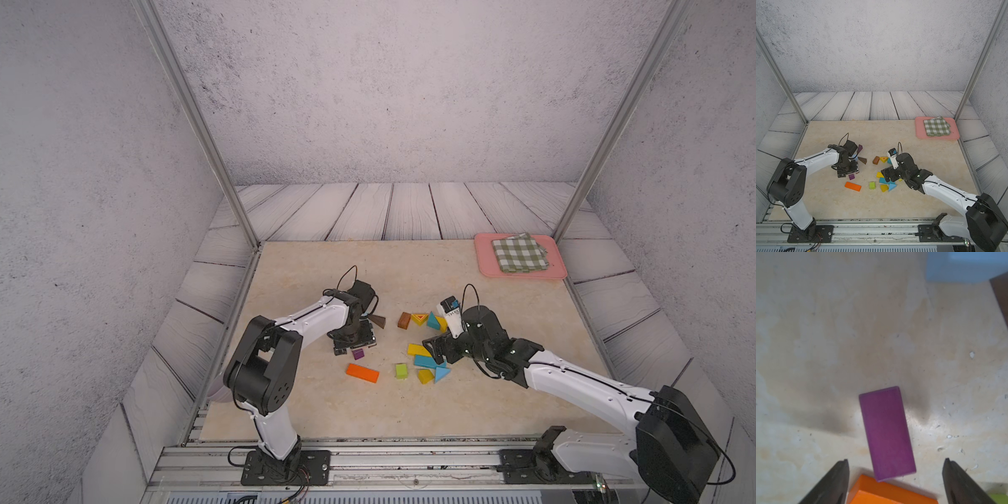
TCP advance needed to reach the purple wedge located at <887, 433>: 0.3 inches.
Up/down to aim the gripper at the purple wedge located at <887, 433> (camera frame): Up.
